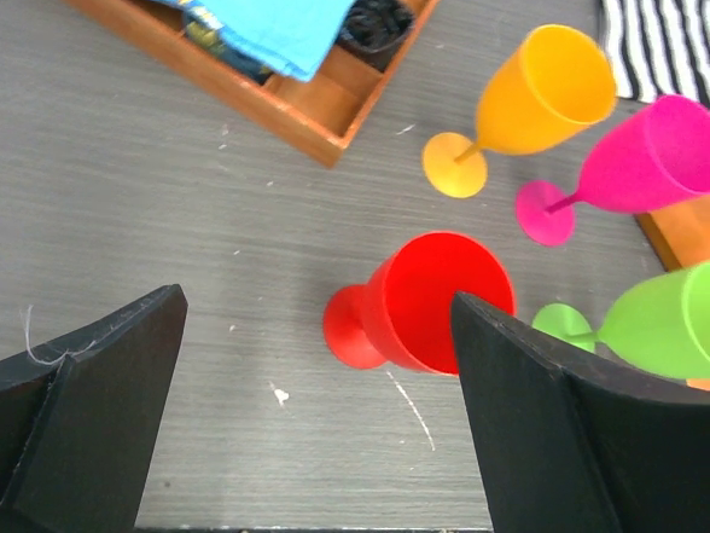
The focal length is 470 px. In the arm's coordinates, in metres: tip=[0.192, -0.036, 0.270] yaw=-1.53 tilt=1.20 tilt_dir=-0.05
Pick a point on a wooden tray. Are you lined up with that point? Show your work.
Wooden tray: at (341, 104)
Where the gripper would land if lowered vertically: (244, 358)
Gap right in the picture ≈ 0.081 m
Gap up in the picture ≈ 0.252 m
Picture right, in the arm's axes = (cos(yaw), sin(yaw)) = (cos(-1.53), sin(-1.53)) = (0.041, -0.999)
Picture up, in the arm's axes = (-sin(yaw), cos(yaw)) = (0.999, 0.041)
Move = gap right × picture right + gap up × picture up = 0.081 × (0.041, -0.999) + 0.252 × (0.999, 0.041) = (0.255, -0.071) m
Goal = tip + move = (0.192, -0.036) + (0.255, -0.071) = (0.447, -0.107) m
Length of the move = √(0.255² + (-0.071)²) = 0.265 m
Lined up (within 0.02 m)? 0.265 ≥ 0.02, so no
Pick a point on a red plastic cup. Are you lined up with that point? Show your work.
Red plastic cup: at (415, 336)
Where the gripper would land if lowered vertically: (244, 358)
Gap right in the picture ≈ 0.113 m
Gap up in the picture ≈ 0.011 m
Picture right, in the arm's axes = (cos(yaw), sin(yaw)) = (cos(-1.53), sin(-1.53)) = (0.041, -0.999)
Picture up, in the arm's axes = (-sin(yaw), cos(yaw)) = (0.999, 0.041)
Move = gap right × picture right + gap up × picture up = 0.113 × (0.041, -0.999) + 0.011 × (0.999, 0.041) = (0.016, -0.112) m
Goal = tip + move = (0.192, -0.036) + (0.016, -0.112) = (0.208, -0.148) m
Length of the move = √(0.016² + (-0.112)²) = 0.113 m
Lined up (within 0.02 m)? 0.113 ≥ 0.02, so no
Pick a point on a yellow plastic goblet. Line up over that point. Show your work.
Yellow plastic goblet: at (553, 91)
Where the gripper would land if lowered vertically: (244, 358)
Gap right in the picture ≈ 0.234 m
Gap up in the picture ≈ 0.216 m
Picture right, in the arm's axes = (cos(yaw), sin(yaw)) = (cos(-1.53), sin(-1.53)) = (0.041, -0.999)
Picture up, in the arm's axes = (-sin(yaw), cos(yaw)) = (0.999, 0.041)
Move = gap right × picture right + gap up × picture up = 0.234 × (0.041, -0.999) + 0.216 × (0.999, 0.041) = (0.225, -0.225) m
Goal = tip + move = (0.192, -0.036) + (0.225, -0.225) = (0.417, -0.261) m
Length of the move = √(0.225² + (-0.225)²) = 0.318 m
Lined up already (within 0.02 m)? 0.318 ≥ 0.02, so no
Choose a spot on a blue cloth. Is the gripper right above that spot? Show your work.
Blue cloth: at (279, 4)
Where the gripper would land if lowered vertically: (244, 358)
Gap right in the picture ≈ 0.006 m
Gap up in the picture ≈ 0.298 m
Picture right, in the arm's axes = (cos(yaw), sin(yaw)) = (cos(-1.53), sin(-1.53)) = (0.041, -0.999)
Picture up, in the arm's axes = (-sin(yaw), cos(yaw)) = (0.999, 0.041)
Move = gap right × picture right + gap up × picture up = 0.006 × (0.041, -0.999) + 0.298 × (0.999, 0.041) = (0.298, 0.006) m
Goal = tip + move = (0.192, -0.036) + (0.298, 0.006) = (0.490, -0.030) m
Length of the move = √(0.298² + 0.006²) = 0.298 m
Lined up (within 0.02 m)? 0.298 ≥ 0.02, so no
